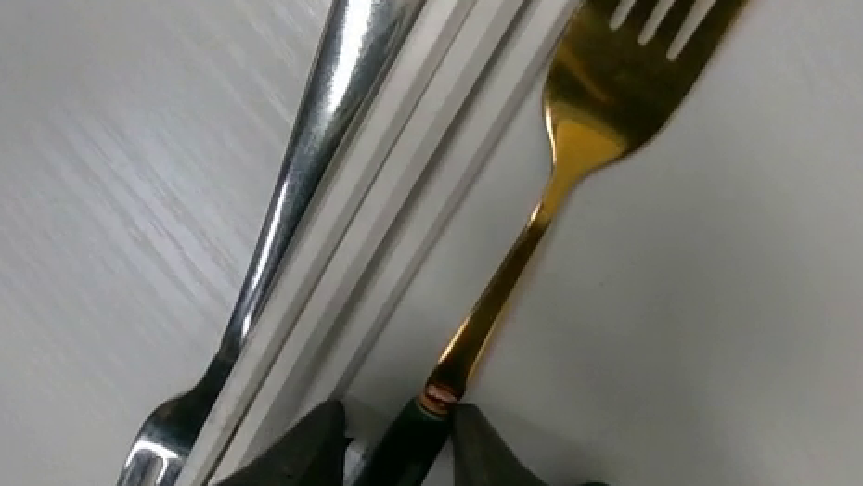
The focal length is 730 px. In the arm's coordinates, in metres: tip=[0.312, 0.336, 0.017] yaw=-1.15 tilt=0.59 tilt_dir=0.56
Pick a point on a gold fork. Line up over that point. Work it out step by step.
Gold fork: pixel (617, 86)
Where the gripper would land: (396, 419)
Error right in the image ~ 0.040 m
Error up in the image ~ 0.065 m
Image right, in the arm's axes = (cos(yaw), sin(yaw)) = (cos(-1.15), sin(-1.15)) = (0.408, -0.913)
Image up, in the arm's axes = (-sin(yaw), cos(yaw)) = (0.913, 0.408)
Move = error right * image right + error up * image up = 0.040 * (0.408, -0.913) + 0.065 * (0.913, 0.408) = (0.076, -0.010) m
Goal = tip + move = (0.312, 0.336) + (0.076, -0.010) = (0.388, 0.326) m
Length of the move = sqrt(0.076**2 + (-0.010)**2) = 0.077 m
Lined up before moving (within 0.02 m)? 0.077 >= 0.02, so no
